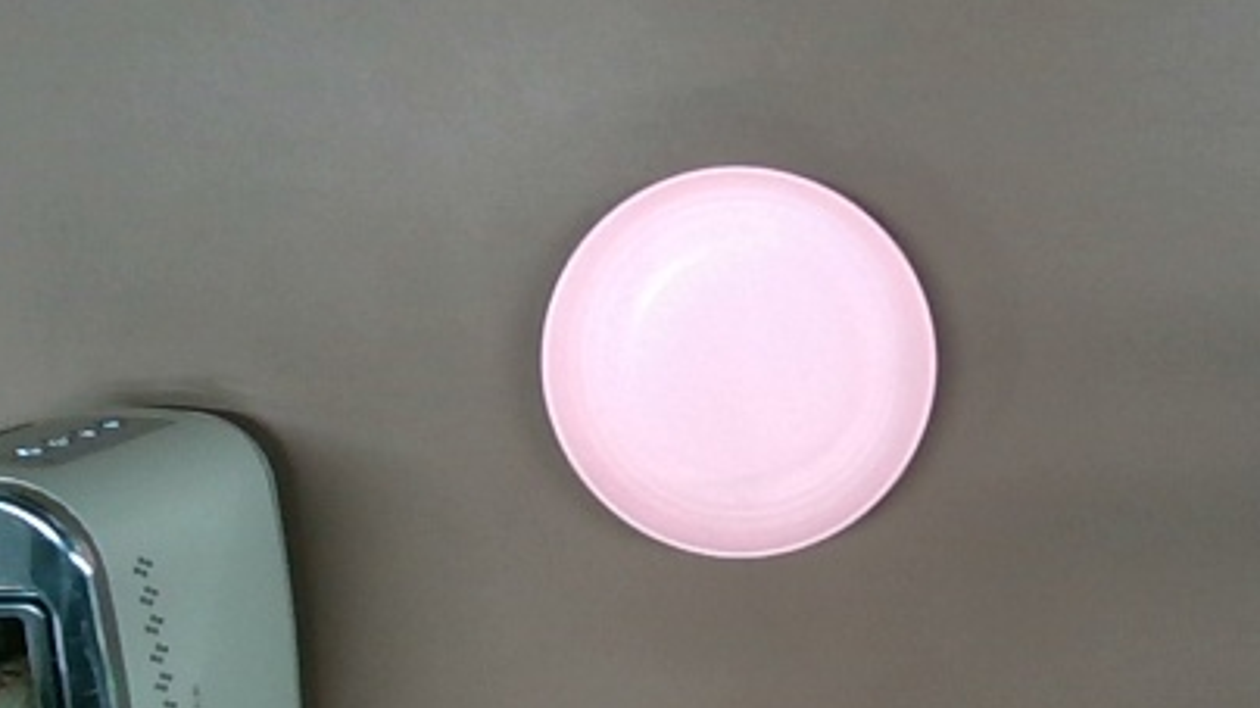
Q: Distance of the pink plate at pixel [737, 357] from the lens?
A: About 62.9 centimetres
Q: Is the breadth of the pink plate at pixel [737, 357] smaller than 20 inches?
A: Yes
